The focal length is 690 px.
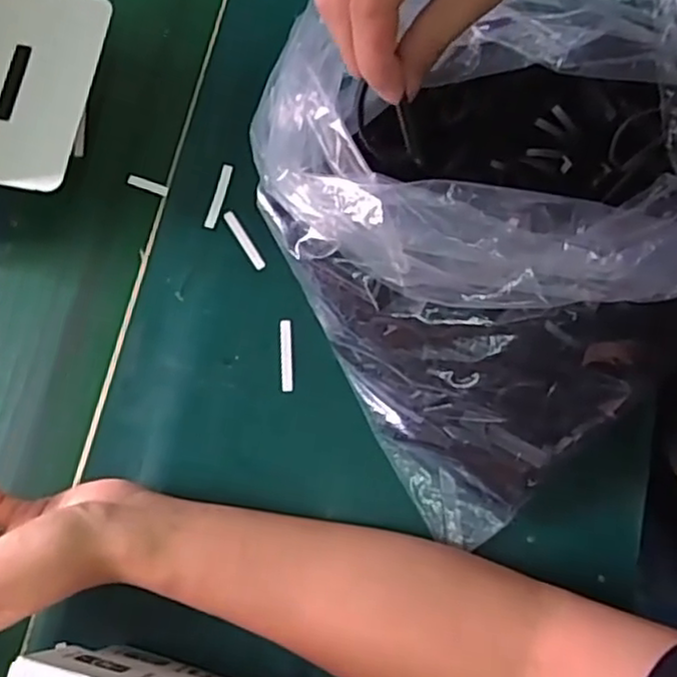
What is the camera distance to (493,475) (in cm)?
39.3

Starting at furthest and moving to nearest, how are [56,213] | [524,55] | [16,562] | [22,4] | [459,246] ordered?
[56,213] > [22,4] > [524,55] > [16,562] > [459,246]

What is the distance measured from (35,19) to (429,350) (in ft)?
1.044

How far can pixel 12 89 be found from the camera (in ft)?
1.401

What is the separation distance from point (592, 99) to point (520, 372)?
17.2 centimetres

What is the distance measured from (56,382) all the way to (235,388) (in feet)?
0.401

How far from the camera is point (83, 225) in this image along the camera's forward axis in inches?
18.54

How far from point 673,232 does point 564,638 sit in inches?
7.57

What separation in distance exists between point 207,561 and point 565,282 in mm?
224

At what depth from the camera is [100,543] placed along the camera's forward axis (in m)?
0.345

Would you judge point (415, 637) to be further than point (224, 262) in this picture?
No

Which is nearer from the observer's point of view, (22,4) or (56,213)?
(22,4)

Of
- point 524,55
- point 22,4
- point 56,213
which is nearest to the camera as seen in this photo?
point 524,55

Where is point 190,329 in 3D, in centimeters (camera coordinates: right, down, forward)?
(-9.6, -0.6, 44.6)

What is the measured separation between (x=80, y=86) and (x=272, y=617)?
333mm

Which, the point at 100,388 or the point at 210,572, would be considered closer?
the point at 210,572

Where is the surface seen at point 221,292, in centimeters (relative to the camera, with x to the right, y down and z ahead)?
(-7.6, -3.0, 45.0)

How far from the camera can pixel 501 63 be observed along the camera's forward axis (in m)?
0.384

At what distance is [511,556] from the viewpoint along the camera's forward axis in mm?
416

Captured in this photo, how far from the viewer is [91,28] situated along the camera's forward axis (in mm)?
431

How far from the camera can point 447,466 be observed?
40.3cm

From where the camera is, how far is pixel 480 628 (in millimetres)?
337

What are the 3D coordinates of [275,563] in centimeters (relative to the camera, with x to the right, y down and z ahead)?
(-3.3, 11.8, 36.1)
